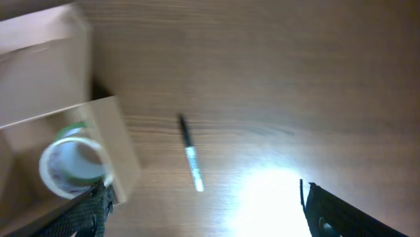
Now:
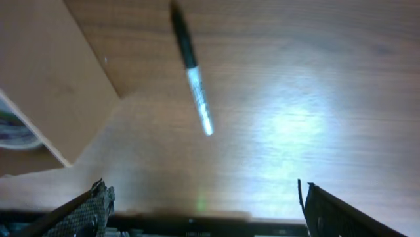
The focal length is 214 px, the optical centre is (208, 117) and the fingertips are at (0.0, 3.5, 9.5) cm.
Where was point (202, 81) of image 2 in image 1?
[194, 154]
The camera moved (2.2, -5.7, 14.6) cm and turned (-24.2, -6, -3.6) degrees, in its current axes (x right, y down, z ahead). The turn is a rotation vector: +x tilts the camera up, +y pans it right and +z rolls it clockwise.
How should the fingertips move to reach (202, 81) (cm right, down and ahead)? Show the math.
Match in image 1: (194, 154)
Lens distortion: small
With the camera's turn undone = (194, 154) rotated by (24.2, 6, 3.6) degrees = (217, 62)
Disparity in y = 62 - 81 = -19 px
Pixels from centre = 62 - 117 = -55 px
Depth = (focal length * move down - pixels from centre * move ahead) / disparity = (214 * (-5.7) - (-55) * 14.6) / (-19) = (-1219.8 - (-803)) / (-19) = -416.8 / (-19) = 21.9 cm
Right of the camera ~ -0.5 cm
Down from the camera ~ -3.8 cm
Offset = (right, down, depth) - fingertips = (-0.5, -3.8, 21.9) - (0.0, 3.5, 9.5) = (-0.5, -7.3, 12.4) cm
Would the fingertips close on that exact spot? no
